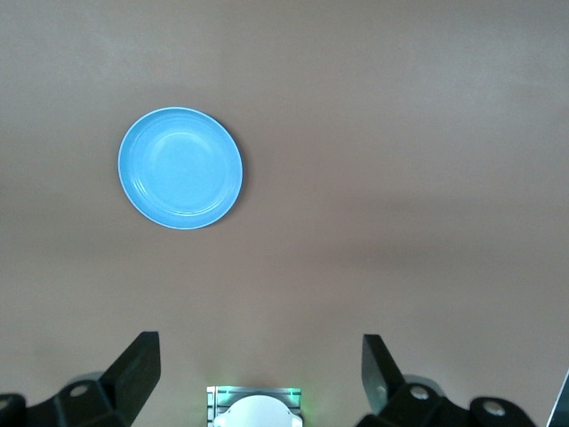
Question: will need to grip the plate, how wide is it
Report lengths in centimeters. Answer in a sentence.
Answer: My estimate is 19.8 cm.

